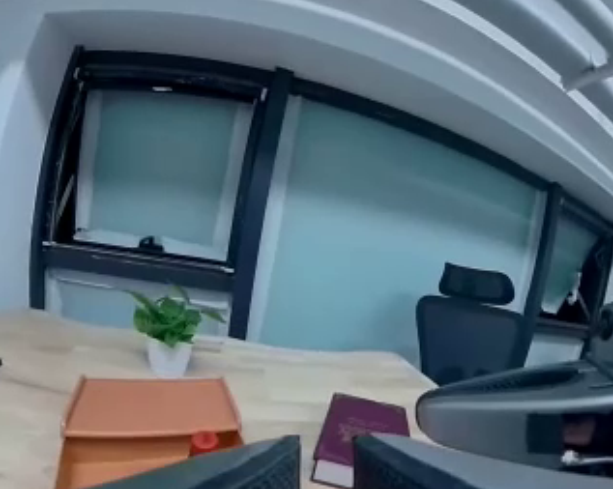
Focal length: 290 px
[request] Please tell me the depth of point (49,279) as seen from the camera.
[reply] In camera coordinates, point (49,279) has a depth of 41.7 inches.
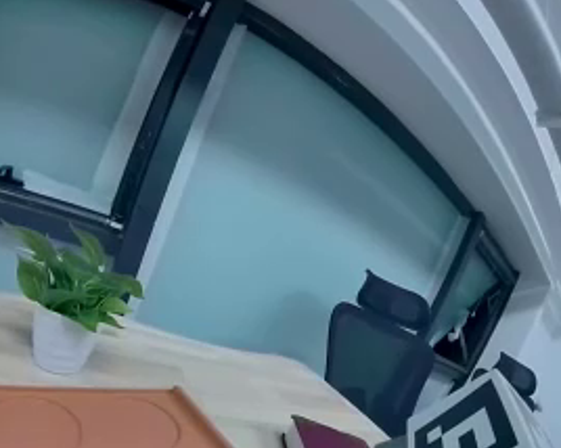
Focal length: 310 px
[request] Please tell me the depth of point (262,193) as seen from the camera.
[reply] In camera coordinates, point (262,193) has a depth of 49.1 inches.
